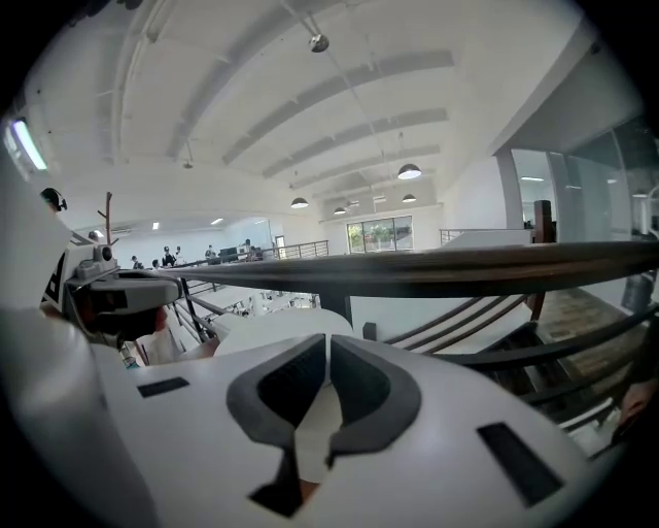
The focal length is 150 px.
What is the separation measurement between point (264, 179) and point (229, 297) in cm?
420.0

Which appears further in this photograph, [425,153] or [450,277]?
[425,153]

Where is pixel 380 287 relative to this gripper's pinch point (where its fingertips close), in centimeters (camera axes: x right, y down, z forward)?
(10.0, 0.0, 16.3)

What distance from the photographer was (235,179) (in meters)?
4.360

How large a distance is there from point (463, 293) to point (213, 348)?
2.514 feet

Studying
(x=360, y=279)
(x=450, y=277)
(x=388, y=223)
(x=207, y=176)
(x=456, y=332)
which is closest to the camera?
(x=450, y=277)

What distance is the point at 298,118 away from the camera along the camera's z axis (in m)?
2.729

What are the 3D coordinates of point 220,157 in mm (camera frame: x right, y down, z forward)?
(-3115, -2890, 3422)

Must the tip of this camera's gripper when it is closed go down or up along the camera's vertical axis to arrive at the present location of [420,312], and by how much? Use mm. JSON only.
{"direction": "down", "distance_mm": 601}

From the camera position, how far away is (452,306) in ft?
4.710

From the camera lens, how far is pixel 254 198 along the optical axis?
5.058m

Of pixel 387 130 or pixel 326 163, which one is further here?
pixel 326 163

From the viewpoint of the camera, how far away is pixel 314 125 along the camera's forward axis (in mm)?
3086

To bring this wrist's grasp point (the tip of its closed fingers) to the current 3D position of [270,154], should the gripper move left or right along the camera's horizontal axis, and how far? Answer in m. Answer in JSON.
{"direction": "left", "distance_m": 1.777}

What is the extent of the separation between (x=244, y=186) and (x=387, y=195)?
5.376 m

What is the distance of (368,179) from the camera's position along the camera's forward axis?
565.4 centimetres

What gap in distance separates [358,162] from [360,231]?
8.844ft

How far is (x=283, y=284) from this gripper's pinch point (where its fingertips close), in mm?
295

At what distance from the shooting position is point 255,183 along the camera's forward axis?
490.1 cm

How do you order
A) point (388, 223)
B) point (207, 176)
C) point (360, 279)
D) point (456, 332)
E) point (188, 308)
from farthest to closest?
1. point (388, 223)
2. point (207, 176)
3. point (456, 332)
4. point (188, 308)
5. point (360, 279)

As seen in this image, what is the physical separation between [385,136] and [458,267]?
480.8 cm

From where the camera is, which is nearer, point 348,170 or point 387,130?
point 387,130

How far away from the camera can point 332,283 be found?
1.029 ft

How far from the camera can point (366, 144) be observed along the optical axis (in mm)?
3888

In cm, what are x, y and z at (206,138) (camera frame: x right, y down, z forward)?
(-287.1, -278.5, 247.4)

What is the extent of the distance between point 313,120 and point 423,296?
424.6 cm

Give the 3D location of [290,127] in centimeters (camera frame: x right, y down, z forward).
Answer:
(-92.8, -314.6, 301.1)
